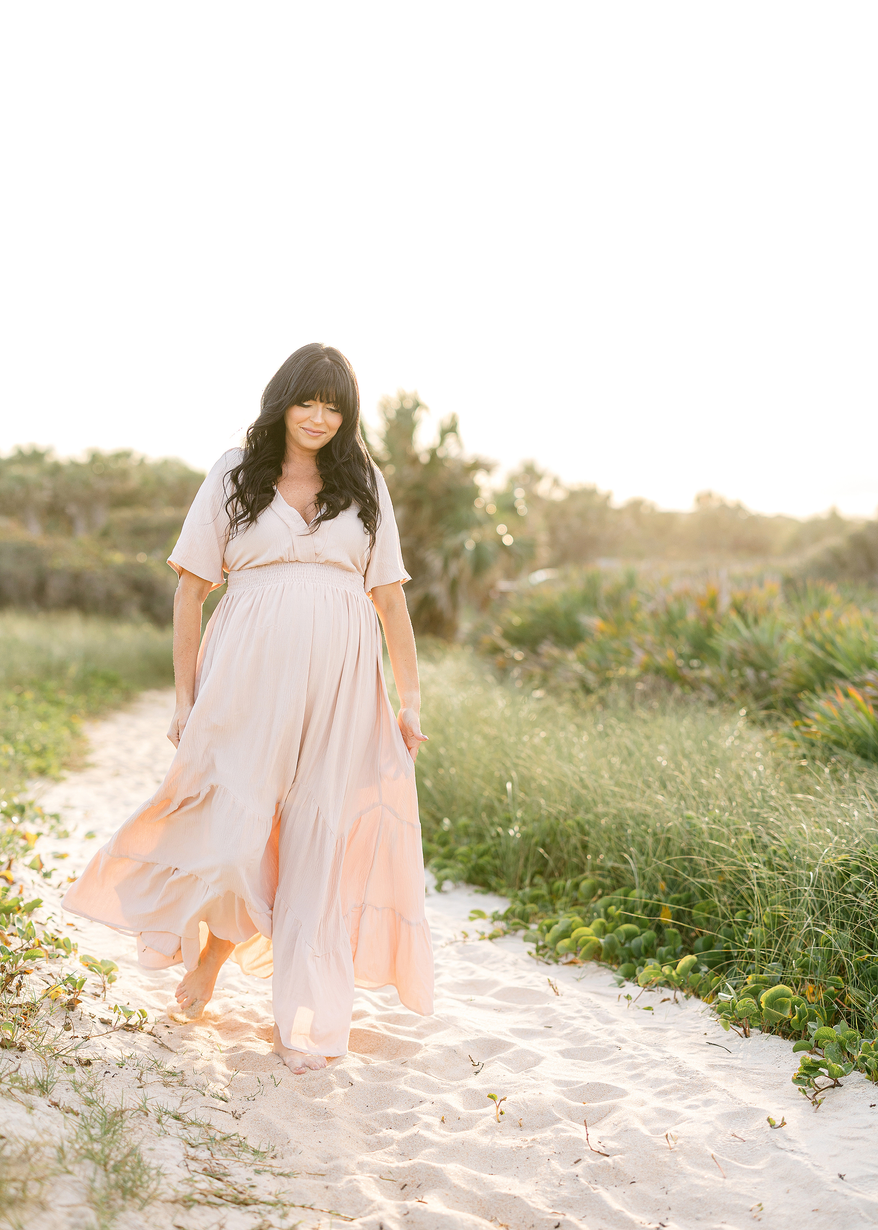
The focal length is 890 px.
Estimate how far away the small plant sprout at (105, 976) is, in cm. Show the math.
Edge pixels: (80, 956), (105, 999)
Actual size ≈ 17.0 cm
Size in pixels = √((105 − 80)² + (999 − 956)²) = 50 px
Distance = focal length × actual size / size in pixels = 890 × 17.0 / 50 = 302.6 cm
